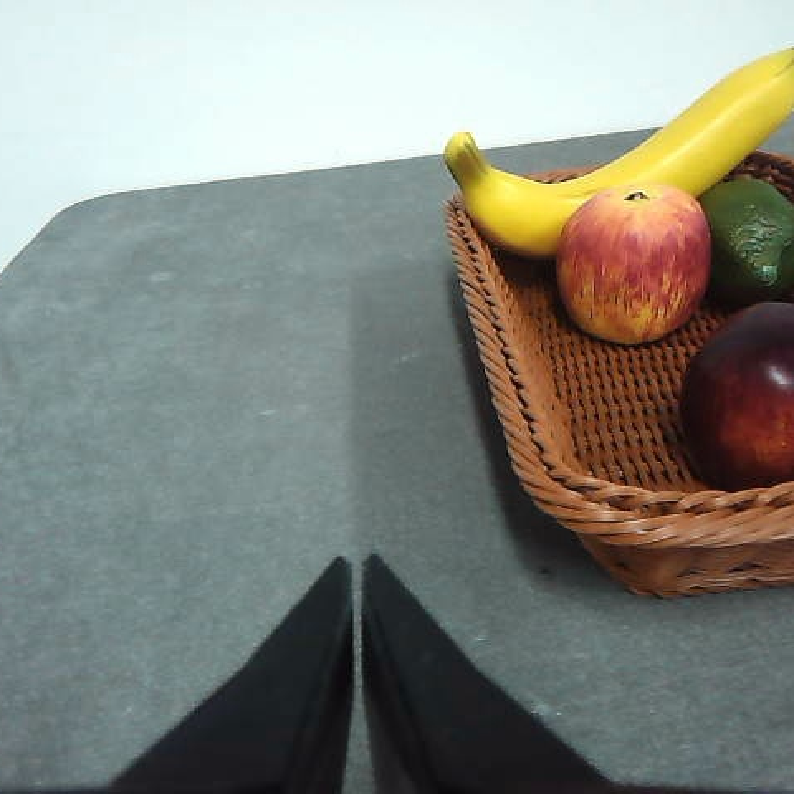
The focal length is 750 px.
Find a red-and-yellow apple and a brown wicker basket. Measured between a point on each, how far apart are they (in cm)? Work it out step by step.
Red-and-yellow apple: pixel (634, 247), depth ≈ 33.2 cm
Brown wicker basket: pixel (586, 406), depth ≈ 33.1 cm
Difference in the image plane ≈ 7.3 cm
Depth difference = 33.2 - 33.1 = 0.1 cm
Distance = √(difference in the image plane² + depth difference²) = √(7.3² + 0.1²) = 7.3 cm
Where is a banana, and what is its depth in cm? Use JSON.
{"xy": [693, 153], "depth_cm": 38.1}
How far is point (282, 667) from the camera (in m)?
0.09
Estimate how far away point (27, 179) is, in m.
0.70
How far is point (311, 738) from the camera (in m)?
0.08
